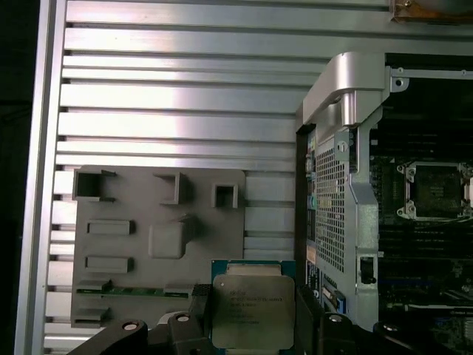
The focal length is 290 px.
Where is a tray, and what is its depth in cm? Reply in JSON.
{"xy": [133, 202], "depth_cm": 38.3}
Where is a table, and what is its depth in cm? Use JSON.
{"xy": [177, 96], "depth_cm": 39.8}
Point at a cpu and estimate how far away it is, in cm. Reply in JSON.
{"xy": [252, 310], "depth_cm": 15.0}
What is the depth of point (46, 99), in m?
0.398
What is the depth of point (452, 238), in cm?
36.4
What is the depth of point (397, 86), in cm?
22.8
